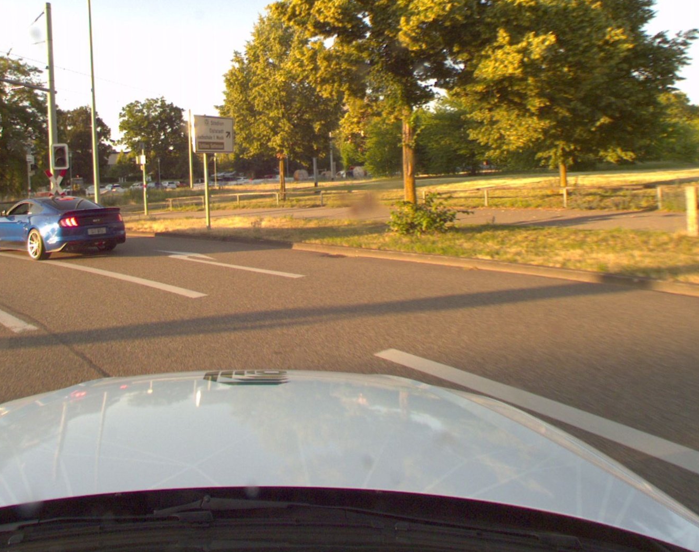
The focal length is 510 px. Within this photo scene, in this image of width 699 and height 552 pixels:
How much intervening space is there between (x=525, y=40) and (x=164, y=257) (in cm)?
841

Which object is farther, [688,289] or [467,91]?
[467,91]

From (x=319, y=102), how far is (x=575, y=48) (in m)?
14.7

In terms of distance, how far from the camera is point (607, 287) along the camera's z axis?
734cm

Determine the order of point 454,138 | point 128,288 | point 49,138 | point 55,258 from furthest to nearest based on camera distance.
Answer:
1. point 454,138
2. point 49,138
3. point 55,258
4. point 128,288

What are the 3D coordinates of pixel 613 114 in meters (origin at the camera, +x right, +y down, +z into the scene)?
(7.45, -4.74, 16.14)

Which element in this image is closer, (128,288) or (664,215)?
(128,288)

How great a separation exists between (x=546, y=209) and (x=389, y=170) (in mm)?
41134

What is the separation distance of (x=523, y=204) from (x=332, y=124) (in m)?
10.1

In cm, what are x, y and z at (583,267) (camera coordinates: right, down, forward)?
(314, -20, 811)

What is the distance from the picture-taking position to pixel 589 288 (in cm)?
722

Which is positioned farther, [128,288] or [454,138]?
[454,138]

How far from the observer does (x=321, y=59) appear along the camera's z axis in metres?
11.9

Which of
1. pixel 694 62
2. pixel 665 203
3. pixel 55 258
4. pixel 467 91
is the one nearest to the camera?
pixel 55 258

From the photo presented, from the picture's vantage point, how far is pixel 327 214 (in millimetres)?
18239

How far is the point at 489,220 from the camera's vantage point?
46.5ft

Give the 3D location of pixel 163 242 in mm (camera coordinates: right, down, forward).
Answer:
(-4771, -764, 12474)

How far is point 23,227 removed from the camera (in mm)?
10242

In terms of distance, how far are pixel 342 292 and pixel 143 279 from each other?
127 inches

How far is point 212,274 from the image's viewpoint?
8.05 metres

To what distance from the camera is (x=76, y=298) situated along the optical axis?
6486mm

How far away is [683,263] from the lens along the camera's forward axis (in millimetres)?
8354

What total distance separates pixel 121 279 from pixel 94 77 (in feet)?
40.7
